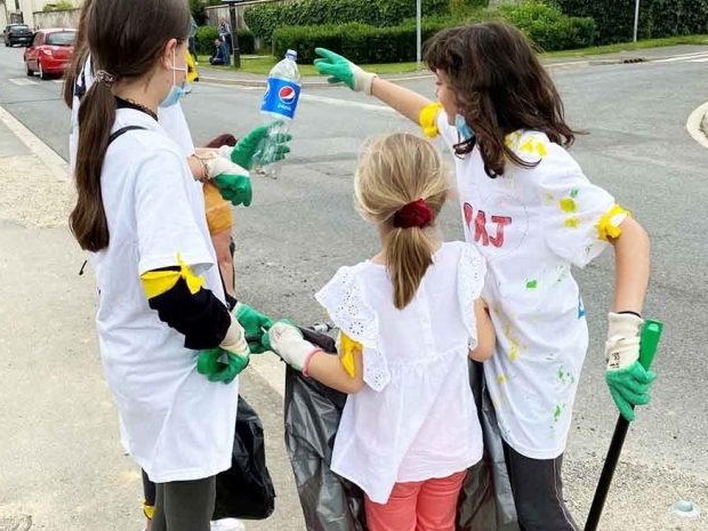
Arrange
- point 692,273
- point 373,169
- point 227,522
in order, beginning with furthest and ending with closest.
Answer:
point 692,273 > point 227,522 > point 373,169

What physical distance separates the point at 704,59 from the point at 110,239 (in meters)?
24.7

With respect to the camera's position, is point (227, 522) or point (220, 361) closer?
point (220, 361)

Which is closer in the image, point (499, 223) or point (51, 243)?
point (499, 223)

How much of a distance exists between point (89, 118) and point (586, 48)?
2905 cm

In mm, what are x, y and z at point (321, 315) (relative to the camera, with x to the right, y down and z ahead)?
(-200, 310, 4691)

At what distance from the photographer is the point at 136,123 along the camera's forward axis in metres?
1.77

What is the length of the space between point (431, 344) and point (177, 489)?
75 centimetres

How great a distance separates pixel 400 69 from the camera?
78.2ft

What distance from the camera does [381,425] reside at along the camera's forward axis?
78.7 inches

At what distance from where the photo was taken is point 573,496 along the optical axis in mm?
2851

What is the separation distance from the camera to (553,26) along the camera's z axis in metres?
27.4

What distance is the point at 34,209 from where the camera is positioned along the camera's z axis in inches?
274

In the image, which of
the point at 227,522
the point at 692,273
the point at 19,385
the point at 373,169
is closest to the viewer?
the point at 373,169

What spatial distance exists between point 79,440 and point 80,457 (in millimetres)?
142

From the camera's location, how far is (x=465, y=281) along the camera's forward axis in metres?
1.92

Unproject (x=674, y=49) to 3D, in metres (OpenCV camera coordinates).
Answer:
(11.28, -7.60, 26.84)

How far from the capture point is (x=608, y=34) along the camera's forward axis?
3005 centimetres

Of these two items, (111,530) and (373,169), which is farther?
(111,530)

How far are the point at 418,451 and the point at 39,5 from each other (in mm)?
81157

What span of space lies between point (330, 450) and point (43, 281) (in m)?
3.65

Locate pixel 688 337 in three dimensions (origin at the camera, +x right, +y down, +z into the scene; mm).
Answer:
(1876, 404, 4280)

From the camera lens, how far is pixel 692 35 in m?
31.2
